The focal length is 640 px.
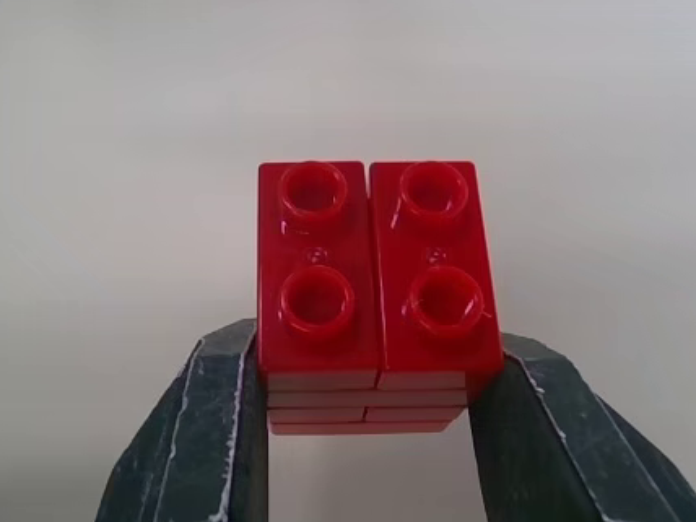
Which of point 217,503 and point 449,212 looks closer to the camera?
point 217,503

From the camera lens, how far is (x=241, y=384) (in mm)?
74

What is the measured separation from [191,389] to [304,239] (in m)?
0.025

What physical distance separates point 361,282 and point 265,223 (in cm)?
1.5

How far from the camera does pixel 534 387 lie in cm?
7.5

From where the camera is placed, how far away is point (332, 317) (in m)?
0.081

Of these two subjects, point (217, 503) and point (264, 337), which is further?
point (264, 337)

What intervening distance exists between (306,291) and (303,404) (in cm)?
1.9

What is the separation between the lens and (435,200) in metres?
0.088

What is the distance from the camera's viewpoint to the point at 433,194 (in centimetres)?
8.8

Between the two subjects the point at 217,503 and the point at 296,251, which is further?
the point at 296,251

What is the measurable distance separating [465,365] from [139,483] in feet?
0.131

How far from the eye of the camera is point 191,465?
0.062 meters

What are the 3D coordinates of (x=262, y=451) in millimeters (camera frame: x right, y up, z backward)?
(-10, -23, -77)

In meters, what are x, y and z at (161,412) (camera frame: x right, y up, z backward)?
(-0.020, -0.016, -0.069)

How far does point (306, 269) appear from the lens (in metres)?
0.080

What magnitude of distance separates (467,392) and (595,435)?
0.022 metres

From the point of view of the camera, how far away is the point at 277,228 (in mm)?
86

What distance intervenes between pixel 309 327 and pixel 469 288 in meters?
0.020

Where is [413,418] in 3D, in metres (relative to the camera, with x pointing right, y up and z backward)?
(0.010, -0.024, -0.098)

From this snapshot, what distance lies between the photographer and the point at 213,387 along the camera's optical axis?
0.073 meters
